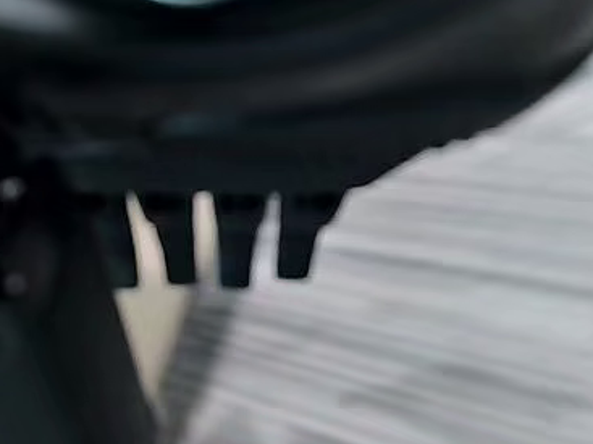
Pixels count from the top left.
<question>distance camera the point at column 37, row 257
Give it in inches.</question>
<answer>Roughly 2.4in.</answer>
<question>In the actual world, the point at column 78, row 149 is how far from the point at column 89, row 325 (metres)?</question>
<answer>Roughly 0.025m.</answer>
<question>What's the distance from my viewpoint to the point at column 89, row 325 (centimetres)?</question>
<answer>I'd estimate 6.7cm.</answer>
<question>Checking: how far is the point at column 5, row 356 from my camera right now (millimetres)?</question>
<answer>57mm.</answer>
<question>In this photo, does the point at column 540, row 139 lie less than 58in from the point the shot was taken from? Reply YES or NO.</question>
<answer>YES</answer>
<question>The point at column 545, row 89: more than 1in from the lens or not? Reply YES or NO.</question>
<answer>YES</answer>
